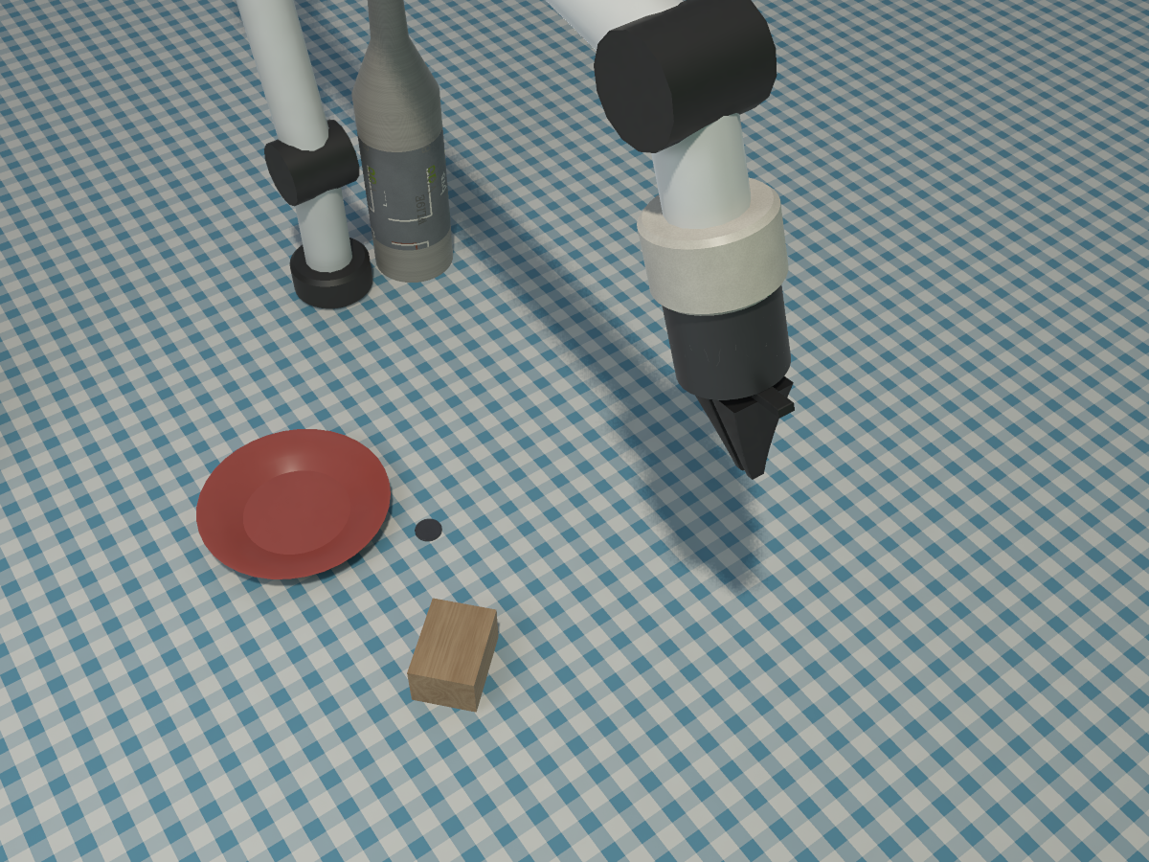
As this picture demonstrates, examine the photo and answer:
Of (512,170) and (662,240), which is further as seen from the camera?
(512,170)

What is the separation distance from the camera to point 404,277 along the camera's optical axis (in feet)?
3.812

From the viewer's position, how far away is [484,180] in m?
1.276

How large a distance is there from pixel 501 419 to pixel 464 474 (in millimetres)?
69

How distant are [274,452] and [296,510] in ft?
0.198

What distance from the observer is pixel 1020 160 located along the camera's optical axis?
1310 millimetres

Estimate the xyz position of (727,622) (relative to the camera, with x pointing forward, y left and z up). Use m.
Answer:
(0.914, -0.115, -0.144)

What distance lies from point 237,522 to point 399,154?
0.347 meters

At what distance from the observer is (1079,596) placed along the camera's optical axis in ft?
3.062

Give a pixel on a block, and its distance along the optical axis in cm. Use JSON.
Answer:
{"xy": [453, 655], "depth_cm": 84.9}

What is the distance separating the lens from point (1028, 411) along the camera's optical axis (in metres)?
1.063

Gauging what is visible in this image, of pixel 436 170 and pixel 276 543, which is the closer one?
pixel 276 543

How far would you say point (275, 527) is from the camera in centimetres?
96.4

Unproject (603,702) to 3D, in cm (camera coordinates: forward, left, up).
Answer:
(86.8, -2.1, -19.5)

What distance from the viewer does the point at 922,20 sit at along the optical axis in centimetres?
150.3

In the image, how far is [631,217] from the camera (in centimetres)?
123.7

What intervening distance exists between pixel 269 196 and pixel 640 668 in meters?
0.663
